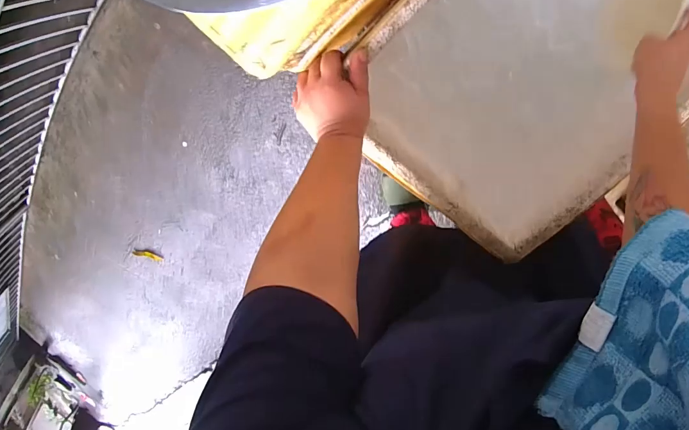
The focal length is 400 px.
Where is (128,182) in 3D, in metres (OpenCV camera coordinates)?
(-0.726, -0.086, 1.154)

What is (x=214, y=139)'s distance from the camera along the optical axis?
3.519ft

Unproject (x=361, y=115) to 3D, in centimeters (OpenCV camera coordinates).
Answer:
(1.8, -11.6, 45.4)

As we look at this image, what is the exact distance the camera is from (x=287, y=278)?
300 mm

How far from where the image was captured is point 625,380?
0.516ft

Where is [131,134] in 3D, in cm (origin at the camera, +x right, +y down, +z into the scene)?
(-67.8, -22.1, 107.0)

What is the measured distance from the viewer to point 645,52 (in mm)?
291

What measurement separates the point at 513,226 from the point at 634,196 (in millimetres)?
286

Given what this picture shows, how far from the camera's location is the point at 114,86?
97.8cm

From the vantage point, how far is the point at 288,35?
350mm

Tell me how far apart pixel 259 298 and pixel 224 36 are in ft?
0.828

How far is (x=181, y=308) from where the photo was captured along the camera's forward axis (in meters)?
1.543

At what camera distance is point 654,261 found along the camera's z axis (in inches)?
6.15

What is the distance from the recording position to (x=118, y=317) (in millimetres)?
1695
